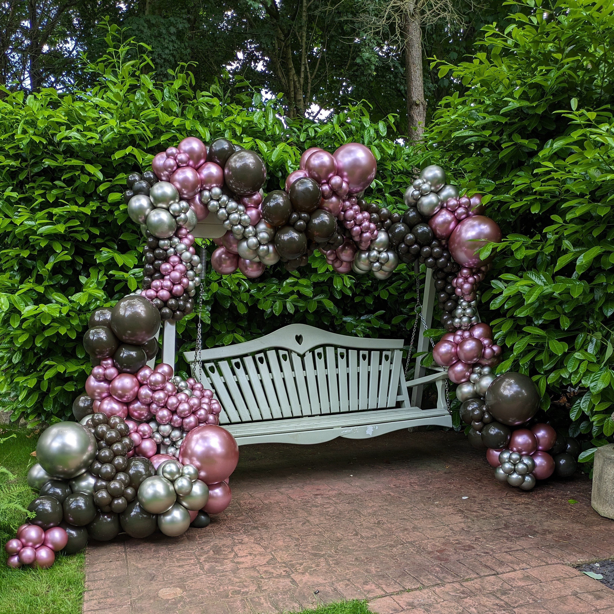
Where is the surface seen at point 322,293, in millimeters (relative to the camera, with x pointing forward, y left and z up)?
(5277, -143, 129)

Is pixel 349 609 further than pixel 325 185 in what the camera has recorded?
No

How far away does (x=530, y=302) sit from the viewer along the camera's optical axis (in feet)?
12.3

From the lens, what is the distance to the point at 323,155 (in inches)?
154

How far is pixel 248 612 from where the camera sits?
99.3 inches

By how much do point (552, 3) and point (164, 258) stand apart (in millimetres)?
7214

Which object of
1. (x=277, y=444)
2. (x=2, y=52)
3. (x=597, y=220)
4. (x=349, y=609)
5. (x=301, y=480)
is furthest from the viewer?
(x=2, y=52)

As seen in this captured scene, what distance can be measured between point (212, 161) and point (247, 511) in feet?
7.82

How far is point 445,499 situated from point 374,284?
230cm

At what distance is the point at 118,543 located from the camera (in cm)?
329

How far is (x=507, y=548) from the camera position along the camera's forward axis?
317cm

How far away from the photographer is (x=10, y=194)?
13.5ft

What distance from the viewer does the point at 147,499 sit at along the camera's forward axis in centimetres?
316

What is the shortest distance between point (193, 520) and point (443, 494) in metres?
1.80

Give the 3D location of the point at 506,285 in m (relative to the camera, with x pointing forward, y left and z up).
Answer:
(4.07, -1.45, 0.15)

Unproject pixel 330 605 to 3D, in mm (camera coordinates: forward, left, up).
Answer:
(2541, -108, -1351)

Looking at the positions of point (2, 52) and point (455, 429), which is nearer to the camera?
point (455, 429)

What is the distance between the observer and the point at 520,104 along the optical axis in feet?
12.6

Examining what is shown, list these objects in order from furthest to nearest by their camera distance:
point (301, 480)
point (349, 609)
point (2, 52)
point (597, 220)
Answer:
point (2, 52), point (301, 480), point (597, 220), point (349, 609)

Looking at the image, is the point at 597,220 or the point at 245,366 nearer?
the point at 597,220

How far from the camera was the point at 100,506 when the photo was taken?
3135 mm

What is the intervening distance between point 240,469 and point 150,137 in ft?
9.20

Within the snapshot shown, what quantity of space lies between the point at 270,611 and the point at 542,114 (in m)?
3.71
